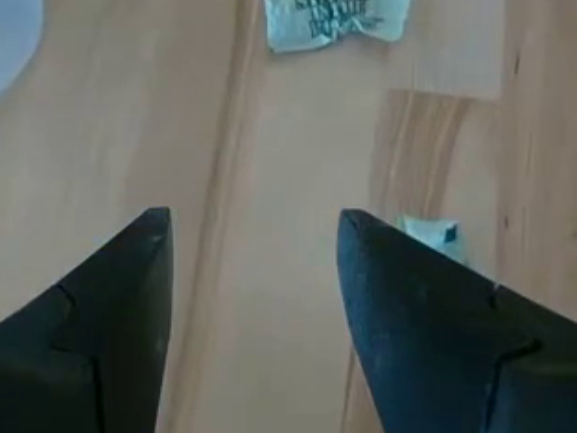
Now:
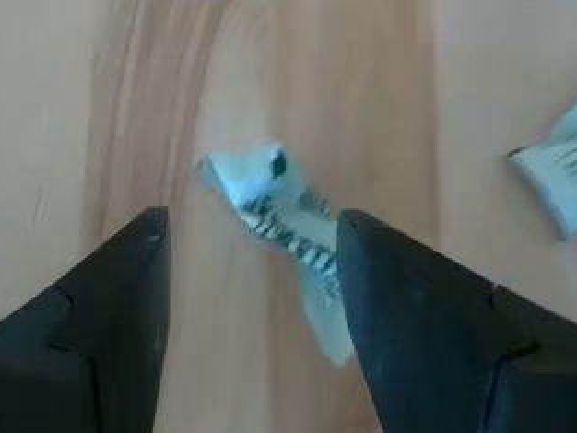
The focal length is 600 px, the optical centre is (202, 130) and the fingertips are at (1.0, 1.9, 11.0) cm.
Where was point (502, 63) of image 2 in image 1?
out of view
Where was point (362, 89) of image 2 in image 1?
[570, 175]
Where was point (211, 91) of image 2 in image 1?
[455, 165]
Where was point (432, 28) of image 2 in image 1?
out of view
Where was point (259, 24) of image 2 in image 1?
[490, 121]
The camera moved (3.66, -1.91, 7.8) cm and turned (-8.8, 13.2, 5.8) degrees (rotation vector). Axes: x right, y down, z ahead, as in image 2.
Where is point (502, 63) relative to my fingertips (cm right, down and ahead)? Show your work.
In image 1: out of view, so can't triangulate
Depth by eye ≈ 15.5 cm
Right of the camera = (x - centre x) * depth / focal length = (502 - 202) * 15.5 / 600 = 7.8 cm
Down from the camera = (y - centre y) * depth / focal length = (63 - 130) * 15.5 / 600 = -1.7 cm
Offset = (right, down, depth) - fingertips = (7.8, -1.7, 15.5) - (1.0, 1.9, 11.0) = (6.8, -3.6, 4.5) cm
Between the fingers? no
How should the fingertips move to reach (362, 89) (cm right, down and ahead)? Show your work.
In image 1: (570, 175)
Lens distortion: small, but the point shifts too little to triangulate reliably
Depth by eye ≈ 15.0 cm
Right of the camera = (x - centre x) * depth / focal length = (362 - 202) * 15.0 / 600 = 4.0 cm
Down from the camera = (y - centre y) * depth / focal length = (89 - 130) * 15.0 / 600 = -1.0 cm
Offset = (right, down, depth) - fingertips = (4.0, -1.0, 15.0) - (1.0, 1.9, 11.0) = (3.0, -2.9, 4.0) cm
Between the fingers? no
